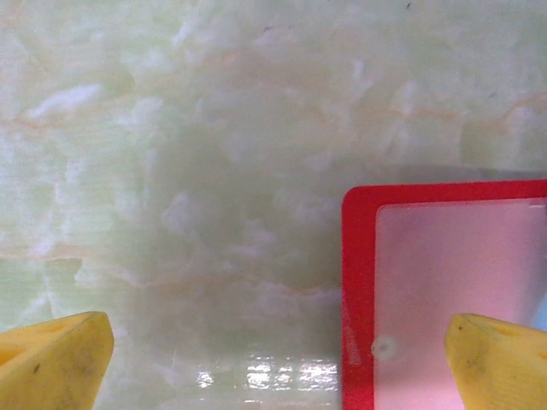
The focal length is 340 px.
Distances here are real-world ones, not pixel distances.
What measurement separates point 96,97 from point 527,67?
0.518ft

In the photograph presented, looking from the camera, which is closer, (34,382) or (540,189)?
(34,382)

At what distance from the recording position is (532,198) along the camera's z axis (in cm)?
11.6

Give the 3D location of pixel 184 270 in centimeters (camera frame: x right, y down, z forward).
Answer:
(-3.3, 2.4, 12.5)

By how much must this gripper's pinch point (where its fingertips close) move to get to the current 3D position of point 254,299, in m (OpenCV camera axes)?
(-0.008, 0.005, 0.028)

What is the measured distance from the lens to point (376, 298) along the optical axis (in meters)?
0.12

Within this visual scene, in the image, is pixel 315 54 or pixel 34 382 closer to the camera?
pixel 34 382

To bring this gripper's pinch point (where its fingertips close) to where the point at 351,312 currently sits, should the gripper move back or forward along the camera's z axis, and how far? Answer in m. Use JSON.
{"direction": "forward", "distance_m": 0.025}

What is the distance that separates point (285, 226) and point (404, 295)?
1.93 inches

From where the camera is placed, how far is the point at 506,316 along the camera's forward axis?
117 mm

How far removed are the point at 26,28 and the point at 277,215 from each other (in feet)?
0.40

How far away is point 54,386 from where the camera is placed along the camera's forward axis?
7.2 centimetres

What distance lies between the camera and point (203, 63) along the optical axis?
125 millimetres

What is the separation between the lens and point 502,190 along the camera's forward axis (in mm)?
117

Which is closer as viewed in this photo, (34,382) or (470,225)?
(34,382)

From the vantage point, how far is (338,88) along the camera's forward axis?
0.12 m

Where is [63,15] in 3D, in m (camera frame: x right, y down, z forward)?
(-0.081, -0.073, 0.128)

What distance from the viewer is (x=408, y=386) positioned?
11.9 cm

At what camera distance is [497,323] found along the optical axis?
0.08 m

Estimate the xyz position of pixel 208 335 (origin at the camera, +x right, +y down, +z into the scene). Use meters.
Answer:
(-0.024, 0.048, 0.124)

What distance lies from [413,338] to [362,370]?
0.02 metres

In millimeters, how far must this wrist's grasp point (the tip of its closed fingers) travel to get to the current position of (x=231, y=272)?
33

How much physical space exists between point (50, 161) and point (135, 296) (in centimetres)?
6.2

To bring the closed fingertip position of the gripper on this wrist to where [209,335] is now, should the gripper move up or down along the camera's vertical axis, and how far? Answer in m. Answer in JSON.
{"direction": "down", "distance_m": 0.019}

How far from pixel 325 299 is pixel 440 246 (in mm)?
45
